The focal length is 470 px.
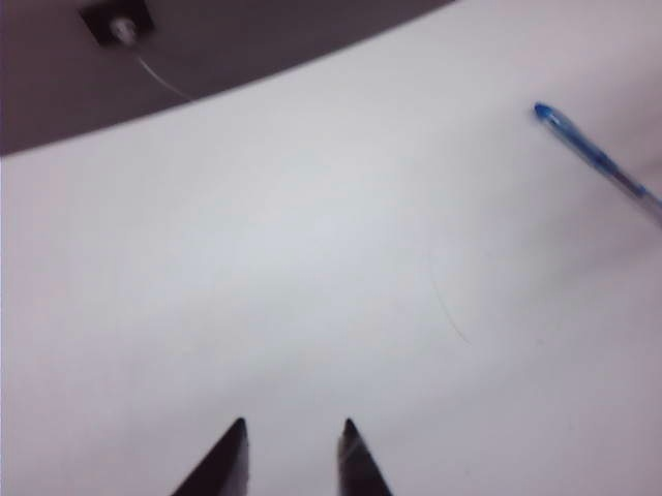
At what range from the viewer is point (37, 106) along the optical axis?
763mm

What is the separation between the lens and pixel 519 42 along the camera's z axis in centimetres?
37.7

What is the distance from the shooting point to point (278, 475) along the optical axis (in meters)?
0.298

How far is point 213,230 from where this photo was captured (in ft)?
1.065

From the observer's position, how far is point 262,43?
83.7 centimetres

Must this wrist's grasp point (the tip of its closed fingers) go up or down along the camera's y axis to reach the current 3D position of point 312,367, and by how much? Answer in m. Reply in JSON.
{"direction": "down", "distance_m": 0.041}

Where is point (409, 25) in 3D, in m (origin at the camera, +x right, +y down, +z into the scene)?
(0.054, -0.176, 0.370)

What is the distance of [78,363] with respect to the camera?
0.298 m

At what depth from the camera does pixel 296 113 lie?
1.138 ft

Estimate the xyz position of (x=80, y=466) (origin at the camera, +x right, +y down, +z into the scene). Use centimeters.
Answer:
(-15.8, 13.2, 28.6)

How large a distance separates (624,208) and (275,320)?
273 millimetres

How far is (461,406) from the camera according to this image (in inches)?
12.47

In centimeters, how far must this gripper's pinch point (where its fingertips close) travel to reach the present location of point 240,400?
22.5

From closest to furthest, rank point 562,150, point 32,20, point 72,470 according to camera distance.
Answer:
point 72,470 → point 562,150 → point 32,20

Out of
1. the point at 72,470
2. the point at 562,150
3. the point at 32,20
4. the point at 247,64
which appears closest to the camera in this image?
the point at 72,470

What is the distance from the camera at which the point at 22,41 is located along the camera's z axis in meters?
0.633

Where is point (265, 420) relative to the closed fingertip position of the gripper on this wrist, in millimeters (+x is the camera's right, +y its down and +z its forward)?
(-39, 73, 209)

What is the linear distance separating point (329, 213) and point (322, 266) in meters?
0.039

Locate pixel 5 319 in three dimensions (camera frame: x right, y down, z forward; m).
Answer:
(-0.211, 0.045, 0.297)

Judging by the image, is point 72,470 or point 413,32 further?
point 413,32

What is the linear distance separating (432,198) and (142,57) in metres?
0.622

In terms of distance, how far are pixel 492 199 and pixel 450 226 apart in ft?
0.129

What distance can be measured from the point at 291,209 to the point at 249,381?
0.121m

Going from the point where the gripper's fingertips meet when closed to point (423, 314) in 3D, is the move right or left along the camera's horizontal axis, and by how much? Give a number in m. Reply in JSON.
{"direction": "right", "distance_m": 0.068}

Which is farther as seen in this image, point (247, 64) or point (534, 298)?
point (247, 64)

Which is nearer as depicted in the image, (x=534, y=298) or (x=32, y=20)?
(x=534, y=298)

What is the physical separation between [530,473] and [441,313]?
0.118 m
